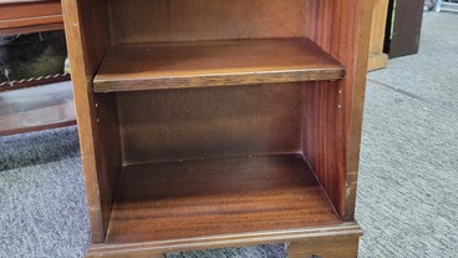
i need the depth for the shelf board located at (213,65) ~88.2 centimetres
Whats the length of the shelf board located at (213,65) ~37.5 centimetres
